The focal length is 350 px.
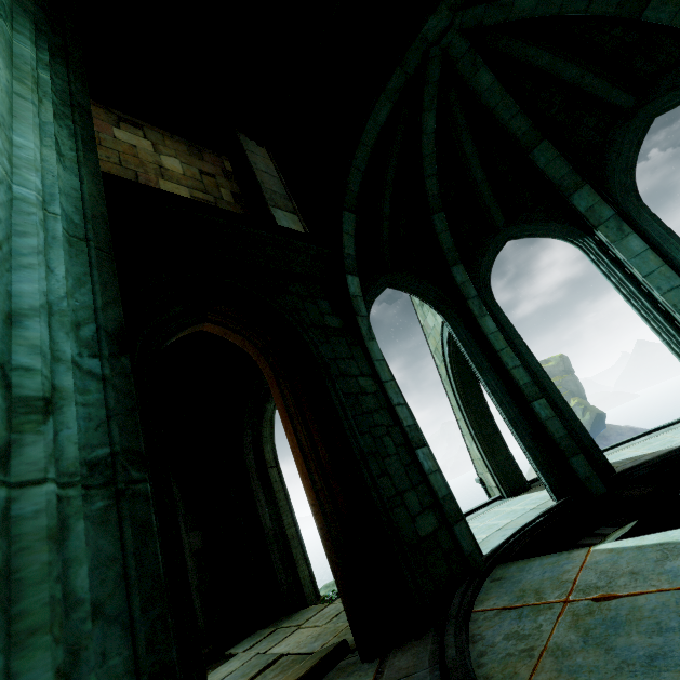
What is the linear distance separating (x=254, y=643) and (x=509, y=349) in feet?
25.3

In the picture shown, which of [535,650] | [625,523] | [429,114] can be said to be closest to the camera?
[535,650]

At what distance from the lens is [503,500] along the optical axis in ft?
31.8

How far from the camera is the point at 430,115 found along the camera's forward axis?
6.98 m

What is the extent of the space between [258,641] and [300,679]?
338 cm

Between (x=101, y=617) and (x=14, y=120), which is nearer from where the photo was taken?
(x=101, y=617)

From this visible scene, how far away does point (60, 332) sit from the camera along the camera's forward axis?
0.65m

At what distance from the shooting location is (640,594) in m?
3.11

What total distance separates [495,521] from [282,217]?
778 cm

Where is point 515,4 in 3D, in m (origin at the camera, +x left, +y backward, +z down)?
(-2.95, -5.78, -5.63)

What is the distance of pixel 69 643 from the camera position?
451 millimetres

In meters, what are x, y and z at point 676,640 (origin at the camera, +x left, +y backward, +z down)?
(-2.35, -2.44, 2.10)

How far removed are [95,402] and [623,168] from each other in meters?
9.93

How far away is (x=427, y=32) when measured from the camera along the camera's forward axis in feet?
18.8

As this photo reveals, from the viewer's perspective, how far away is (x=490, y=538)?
21.5ft

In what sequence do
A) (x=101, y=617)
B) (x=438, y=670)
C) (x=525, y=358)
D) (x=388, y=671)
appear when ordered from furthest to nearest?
1. (x=525, y=358)
2. (x=388, y=671)
3. (x=438, y=670)
4. (x=101, y=617)

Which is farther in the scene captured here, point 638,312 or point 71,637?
point 638,312

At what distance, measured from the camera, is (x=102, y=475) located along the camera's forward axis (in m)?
0.62

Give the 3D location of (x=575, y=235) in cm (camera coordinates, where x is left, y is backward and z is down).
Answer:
(-551, -808, -245)

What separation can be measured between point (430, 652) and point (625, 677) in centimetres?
183

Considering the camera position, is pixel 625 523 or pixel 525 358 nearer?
pixel 625 523

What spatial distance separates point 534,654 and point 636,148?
8954 mm

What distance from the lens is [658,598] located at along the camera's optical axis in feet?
9.68
